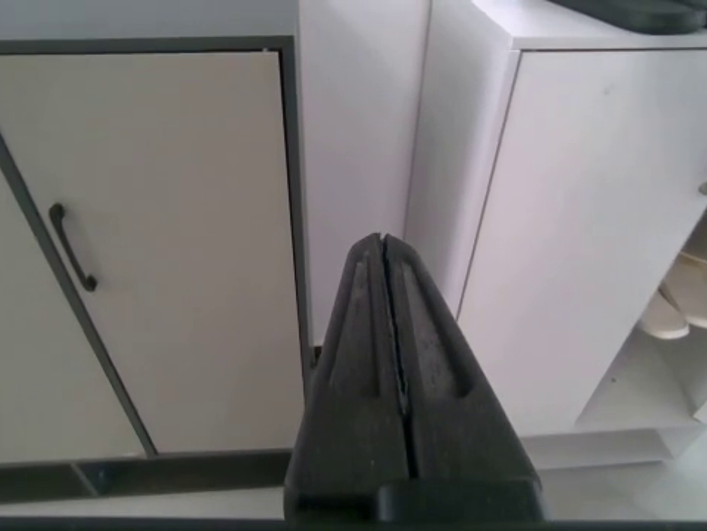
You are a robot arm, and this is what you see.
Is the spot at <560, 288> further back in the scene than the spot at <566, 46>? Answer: Yes
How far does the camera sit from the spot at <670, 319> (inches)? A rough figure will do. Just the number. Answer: 27
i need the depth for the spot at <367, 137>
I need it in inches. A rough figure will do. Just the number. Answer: 28
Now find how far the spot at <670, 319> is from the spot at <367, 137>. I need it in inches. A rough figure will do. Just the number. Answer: 20
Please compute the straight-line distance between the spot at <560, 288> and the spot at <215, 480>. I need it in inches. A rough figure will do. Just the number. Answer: 26
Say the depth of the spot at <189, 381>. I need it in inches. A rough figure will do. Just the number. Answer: 25
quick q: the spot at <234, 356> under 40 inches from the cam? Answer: Yes
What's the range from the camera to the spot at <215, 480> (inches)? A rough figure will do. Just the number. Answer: 34
